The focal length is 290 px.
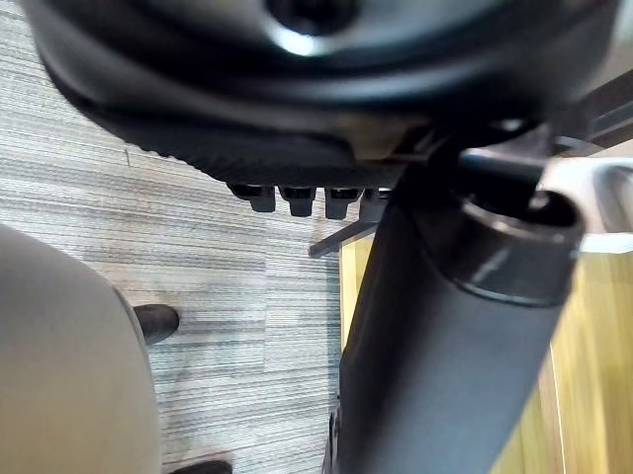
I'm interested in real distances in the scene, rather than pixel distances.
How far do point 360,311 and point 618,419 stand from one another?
39.6 centimetres

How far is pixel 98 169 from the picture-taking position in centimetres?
48.5

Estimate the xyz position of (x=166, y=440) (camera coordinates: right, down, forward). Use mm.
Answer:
(-267, 307, 479)

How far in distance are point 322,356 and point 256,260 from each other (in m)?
0.25

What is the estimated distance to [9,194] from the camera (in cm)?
42.7

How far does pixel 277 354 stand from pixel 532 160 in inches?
23.44

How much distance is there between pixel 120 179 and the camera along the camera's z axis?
1.634 feet

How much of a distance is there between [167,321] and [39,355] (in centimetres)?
40.8

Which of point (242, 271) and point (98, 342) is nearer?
point (98, 342)

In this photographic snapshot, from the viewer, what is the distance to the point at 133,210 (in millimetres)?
501

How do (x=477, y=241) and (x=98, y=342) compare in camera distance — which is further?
(x=98, y=342)

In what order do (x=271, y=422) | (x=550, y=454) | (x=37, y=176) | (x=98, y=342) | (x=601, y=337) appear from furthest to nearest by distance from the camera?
(x=271, y=422) > (x=37, y=176) > (x=601, y=337) > (x=550, y=454) > (x=98, y=342)

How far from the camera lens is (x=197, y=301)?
1.733 feet

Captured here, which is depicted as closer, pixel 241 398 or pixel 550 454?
pixel 550 454

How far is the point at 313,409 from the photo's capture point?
0.60m

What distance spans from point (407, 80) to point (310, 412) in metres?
0.66

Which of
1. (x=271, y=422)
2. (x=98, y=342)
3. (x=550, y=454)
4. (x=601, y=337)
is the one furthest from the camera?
(x=271, y=422)

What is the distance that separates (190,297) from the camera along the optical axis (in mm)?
524

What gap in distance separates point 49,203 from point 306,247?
430 mm

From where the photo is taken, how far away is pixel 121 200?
0.49 m

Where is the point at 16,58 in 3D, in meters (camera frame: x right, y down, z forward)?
(-0.501, -0.310, 0.447)

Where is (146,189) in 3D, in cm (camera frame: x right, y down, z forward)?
(-32.0, -11.1, 51.4)

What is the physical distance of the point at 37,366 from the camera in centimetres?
10.2
